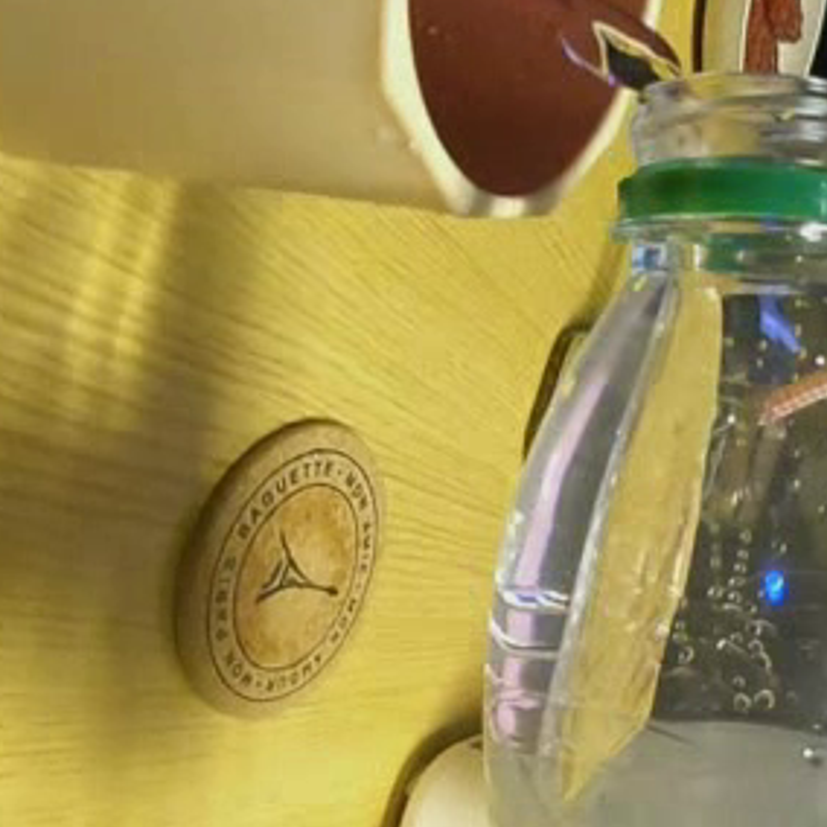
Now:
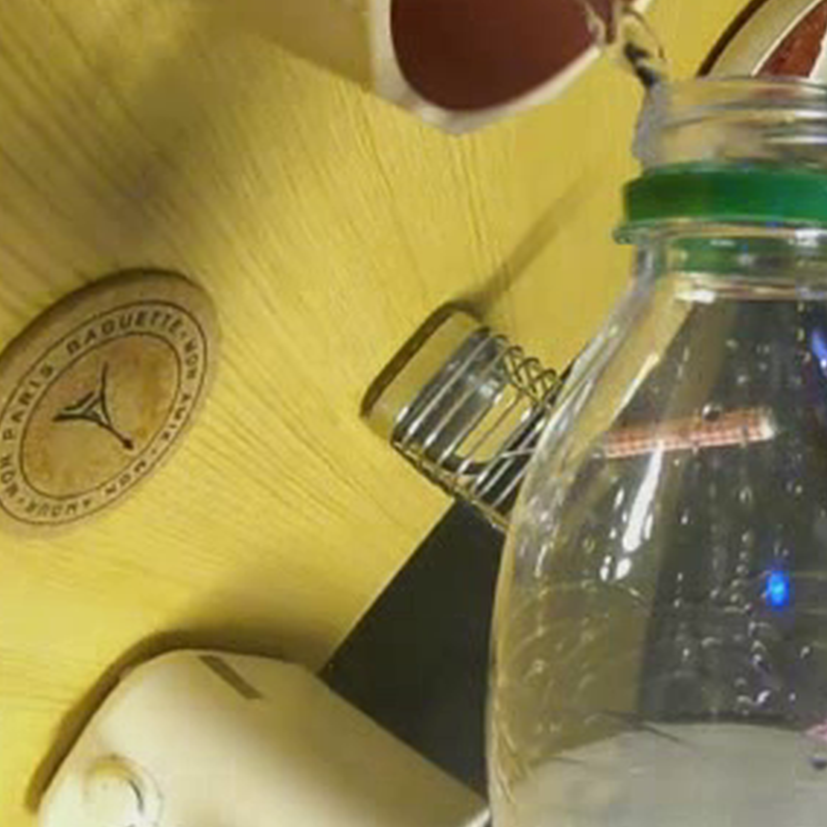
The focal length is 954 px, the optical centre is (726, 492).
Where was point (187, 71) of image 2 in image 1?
[217, 231]
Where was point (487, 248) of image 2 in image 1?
[577, 263]
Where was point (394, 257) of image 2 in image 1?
[498, 313]
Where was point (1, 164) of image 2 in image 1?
[83, 400]
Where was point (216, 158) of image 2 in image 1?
[288, 297]
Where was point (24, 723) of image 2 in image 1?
out of view
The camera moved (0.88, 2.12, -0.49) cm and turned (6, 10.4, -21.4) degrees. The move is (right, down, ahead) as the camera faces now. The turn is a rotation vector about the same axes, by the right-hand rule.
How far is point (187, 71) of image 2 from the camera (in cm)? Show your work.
Match in image 1: (217, 231)
Lens distortion: too large to triangulate
Depth: about 17.6 cm
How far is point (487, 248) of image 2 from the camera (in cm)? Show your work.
Match in image 1: (577, 263)
Lens distortion: too large to triangulate
Depth: about 39.5 cm
